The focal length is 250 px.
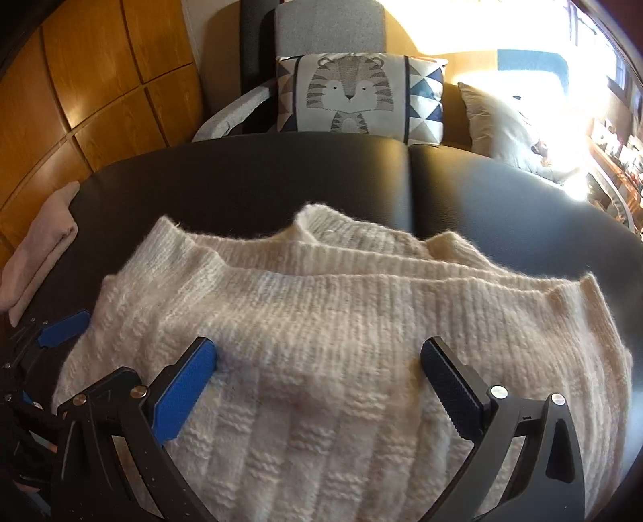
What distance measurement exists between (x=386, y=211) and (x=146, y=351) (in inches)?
8.59

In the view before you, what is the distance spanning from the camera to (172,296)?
0.449 feet

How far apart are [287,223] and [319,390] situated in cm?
15.3

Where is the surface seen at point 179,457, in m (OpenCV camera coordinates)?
(-0.068, 0.095, 0.081)

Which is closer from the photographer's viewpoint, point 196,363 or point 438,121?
point 196,363

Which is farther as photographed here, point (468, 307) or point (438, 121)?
point (438, 121)

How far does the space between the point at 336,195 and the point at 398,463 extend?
0.222 meters

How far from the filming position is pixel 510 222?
0.199 meters

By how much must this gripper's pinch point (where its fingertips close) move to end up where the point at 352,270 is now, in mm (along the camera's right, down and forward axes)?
(19, -35, 13)

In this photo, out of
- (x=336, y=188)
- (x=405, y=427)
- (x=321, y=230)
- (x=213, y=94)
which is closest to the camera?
(x=405, y=427)

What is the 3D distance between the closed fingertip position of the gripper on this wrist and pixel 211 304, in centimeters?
6.4

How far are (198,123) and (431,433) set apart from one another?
1420 millimetres

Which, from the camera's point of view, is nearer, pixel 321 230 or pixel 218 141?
pixel 321 230

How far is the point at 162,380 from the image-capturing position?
70 millimetres

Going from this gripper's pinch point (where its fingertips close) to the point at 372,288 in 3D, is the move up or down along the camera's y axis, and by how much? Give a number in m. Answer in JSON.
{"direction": "up", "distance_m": 0.025}

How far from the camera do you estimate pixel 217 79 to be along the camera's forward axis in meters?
0.905

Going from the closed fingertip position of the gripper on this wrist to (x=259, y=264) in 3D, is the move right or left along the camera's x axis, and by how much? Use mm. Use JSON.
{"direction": "left", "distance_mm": 38}

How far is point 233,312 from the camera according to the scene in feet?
0.419

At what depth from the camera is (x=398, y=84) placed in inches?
20.39

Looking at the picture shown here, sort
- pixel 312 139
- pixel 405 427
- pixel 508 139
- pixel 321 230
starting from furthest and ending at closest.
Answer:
pixel 508 139 > pixel 312 139 > pixel 321 230 > pixel 405 427

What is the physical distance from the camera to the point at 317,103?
0.602m

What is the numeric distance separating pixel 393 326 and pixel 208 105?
1445mm

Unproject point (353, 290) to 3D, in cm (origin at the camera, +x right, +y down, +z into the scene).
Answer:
(2.0, 1.2, 13.3)

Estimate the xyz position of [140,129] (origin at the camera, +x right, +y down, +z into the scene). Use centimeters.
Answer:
(-72.0, -56.4, 69.2)

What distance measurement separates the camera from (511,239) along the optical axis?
0.186 metres

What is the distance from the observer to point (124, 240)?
0.777ft

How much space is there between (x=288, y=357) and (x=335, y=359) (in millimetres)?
21
